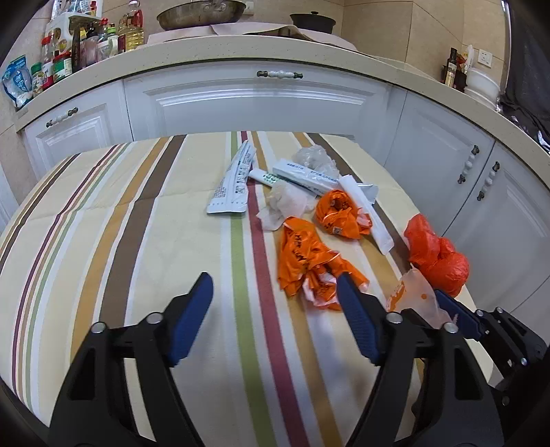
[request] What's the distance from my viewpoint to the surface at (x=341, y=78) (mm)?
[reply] Roughly 482mm from the viewpoint.
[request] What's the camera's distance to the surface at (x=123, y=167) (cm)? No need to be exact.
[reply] About 29cm from the camera.
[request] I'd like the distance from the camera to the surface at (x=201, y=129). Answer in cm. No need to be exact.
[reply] 49cm from the camera.
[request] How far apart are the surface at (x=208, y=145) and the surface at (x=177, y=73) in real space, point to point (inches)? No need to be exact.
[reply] Roughly 9in.
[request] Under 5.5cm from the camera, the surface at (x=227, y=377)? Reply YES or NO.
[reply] NO
